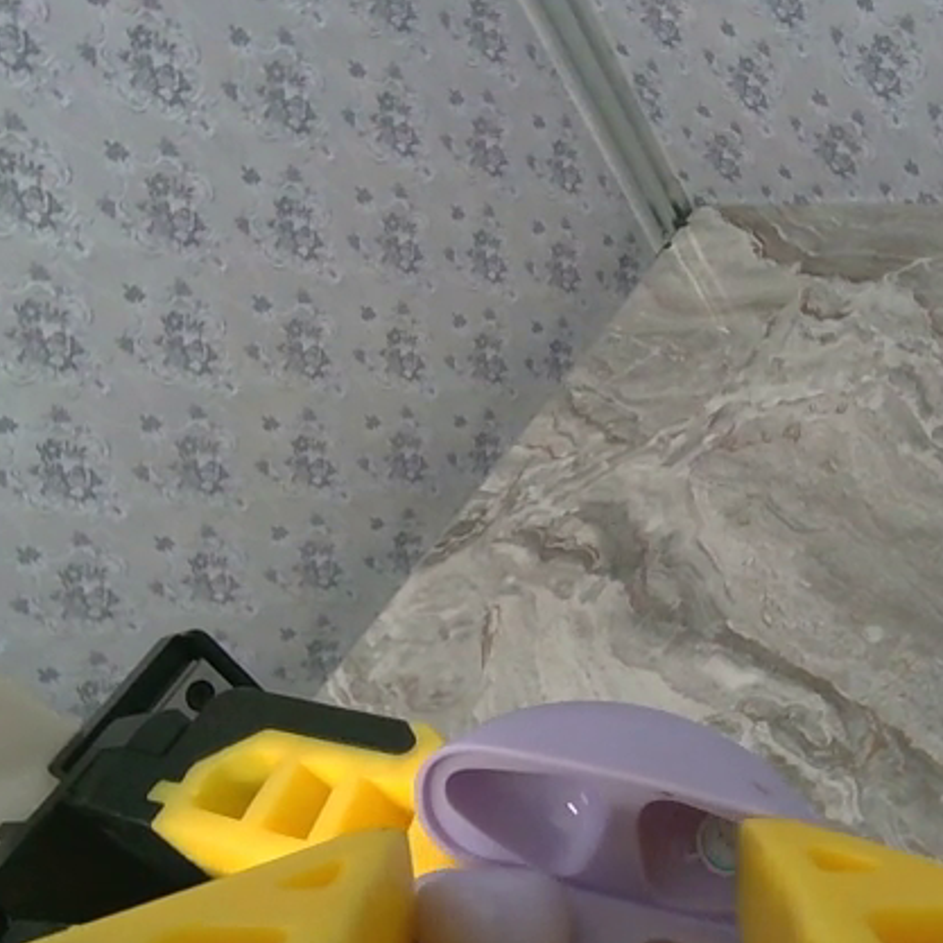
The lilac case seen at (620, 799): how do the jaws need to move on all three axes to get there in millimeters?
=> Right by 5 millimeters / up by 7 millimeters / forward by 2 millimeters
